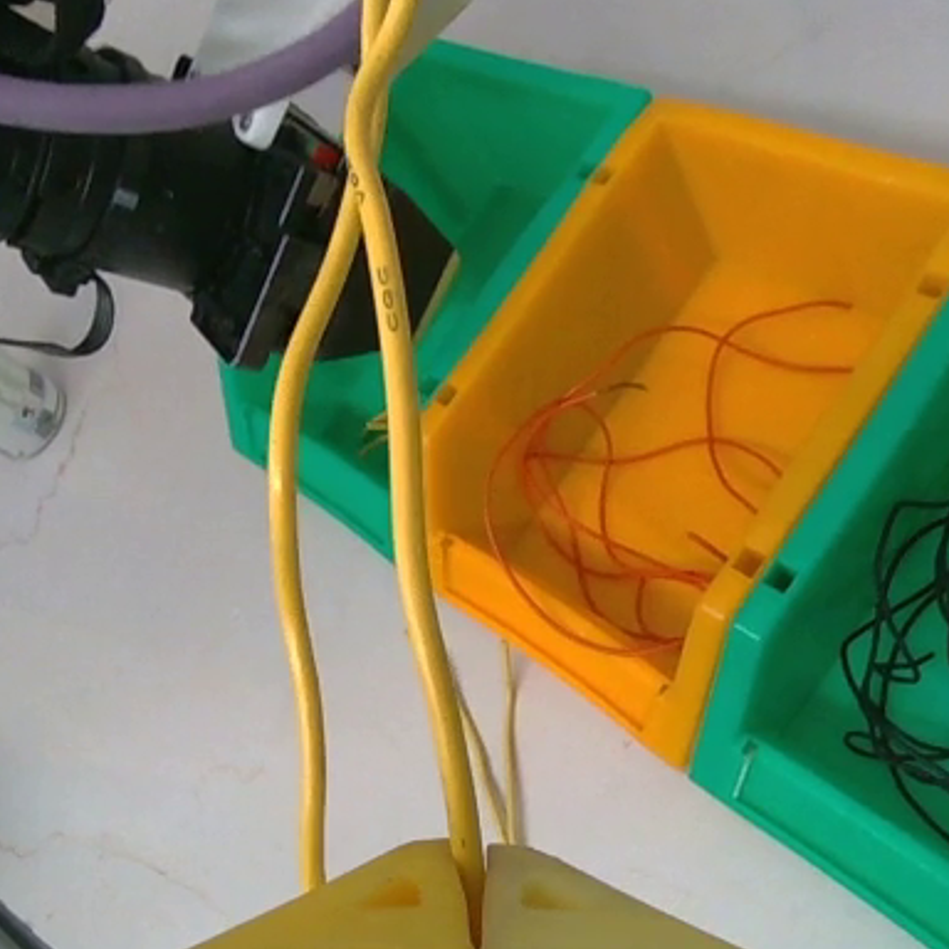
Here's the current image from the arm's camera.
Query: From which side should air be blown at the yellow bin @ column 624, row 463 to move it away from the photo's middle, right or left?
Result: left
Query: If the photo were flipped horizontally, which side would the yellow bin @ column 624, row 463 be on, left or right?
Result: left
